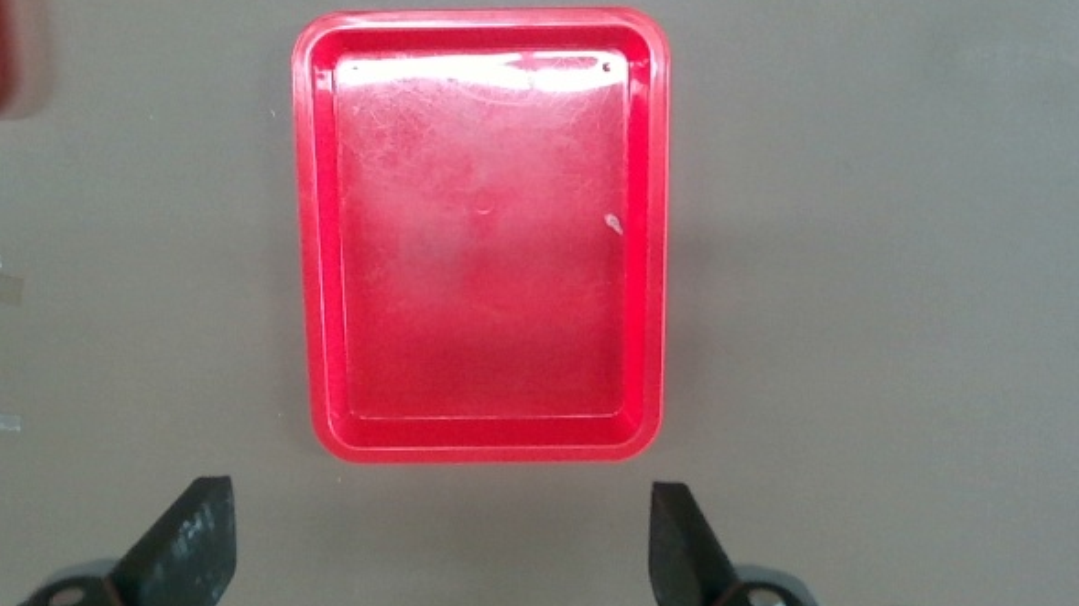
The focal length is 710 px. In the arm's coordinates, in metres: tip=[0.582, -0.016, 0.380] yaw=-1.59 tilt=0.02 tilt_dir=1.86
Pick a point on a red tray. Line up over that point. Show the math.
Red tray: pixel (482, 151)
Going straight down, the gripper lands at: (488, 258)
Offset right in the picture ≈ -0.003 m
Offset up in the picture ≈ 0.081 m
Picture right, in the arm's axes = (cos(yaw), sin(yaw)) = (cos(-1.59), sin(-1.59)) = (-0.019, -1.000)
Picture up, in the arm's axes = (-sin(yaw), cos(yaw)) = (1.000, -0.019)
Move = offset right × picture right + offset up × picture up = -0.003 × (-0.019, -1.000) + 0.081 × (1.000, -0.019) = (0.081, 0.001) m
Goal = tip + move = (0.582, -0.016) + (0.081, 0.001) = (0.663, -0.015) m
Distance to move = √(0.081² + 0.001²) = 0.081 m
Lined up to begin with (within 0.02 m)? 0.081 ≥ 0.02, so no
